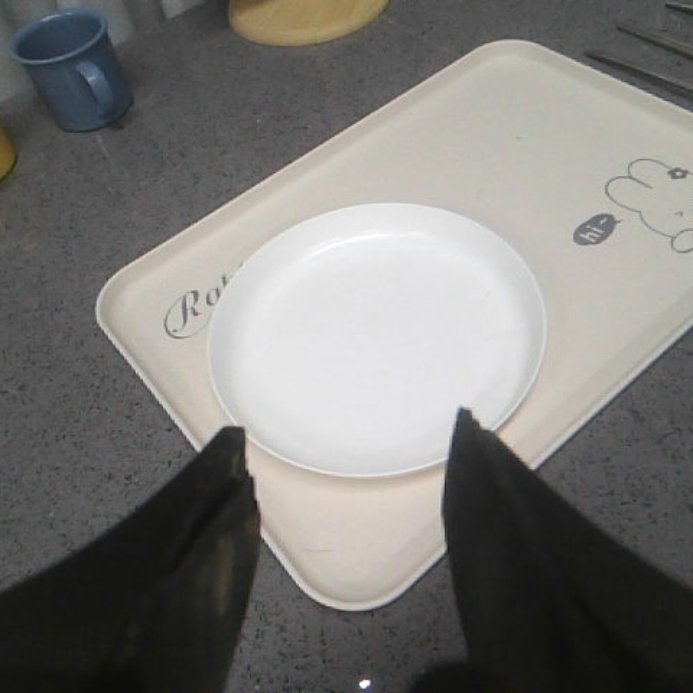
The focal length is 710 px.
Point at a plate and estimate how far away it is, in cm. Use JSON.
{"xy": [378, 318], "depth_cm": 40.6}
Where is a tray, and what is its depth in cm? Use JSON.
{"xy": [638, 208], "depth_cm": 43.4}
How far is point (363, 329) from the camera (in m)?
0.403
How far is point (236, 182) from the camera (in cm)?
50.7
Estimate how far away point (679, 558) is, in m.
0.306
